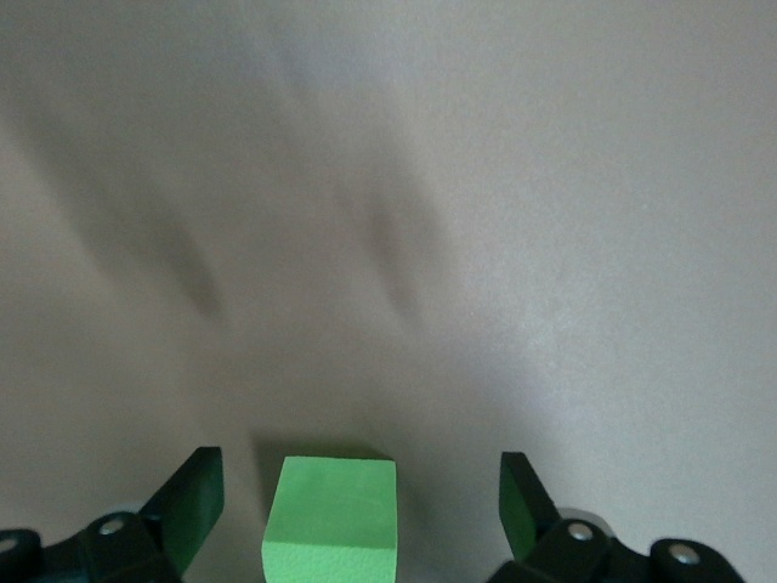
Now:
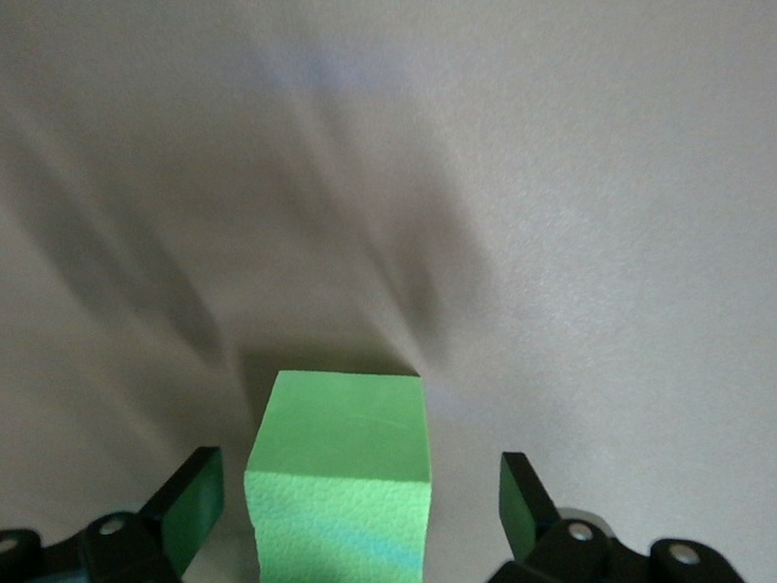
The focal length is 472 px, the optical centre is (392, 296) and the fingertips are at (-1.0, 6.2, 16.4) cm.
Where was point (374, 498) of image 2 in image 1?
[355, 561]
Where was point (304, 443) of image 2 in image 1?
[305, 518]
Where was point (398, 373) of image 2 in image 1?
[377, 458]
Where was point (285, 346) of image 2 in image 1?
[290, 437]
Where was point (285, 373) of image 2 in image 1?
[290, 459]
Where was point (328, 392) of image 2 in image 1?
[323, 475]
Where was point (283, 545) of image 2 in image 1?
out of view
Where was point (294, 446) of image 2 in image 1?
[297, 520]
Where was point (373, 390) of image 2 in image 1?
[357, 473]
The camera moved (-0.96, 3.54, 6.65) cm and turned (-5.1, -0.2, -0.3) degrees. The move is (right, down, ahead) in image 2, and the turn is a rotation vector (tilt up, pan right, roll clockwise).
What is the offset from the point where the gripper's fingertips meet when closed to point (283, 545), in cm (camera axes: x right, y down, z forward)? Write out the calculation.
In image 1: out of view, so can't triangulate
Depth ≈ 14.9 cm
Right of the camera = (x - centre x) · depth / focal length = (283 - 392) · 14.9 / 472 = -3.4 cm
Down from the camera = (y - centre y) · depth / focal length = (545 - 296) · 14.9 / 472 = 7.9 cm
From the fingertips = (right, down, depth) - fingertips = (-3.4, 7.9, 14.9) - (-1.0, 6.2, 16.4) = (-2.4, 1.7, -1.5) cm
Between the fingers? maybe
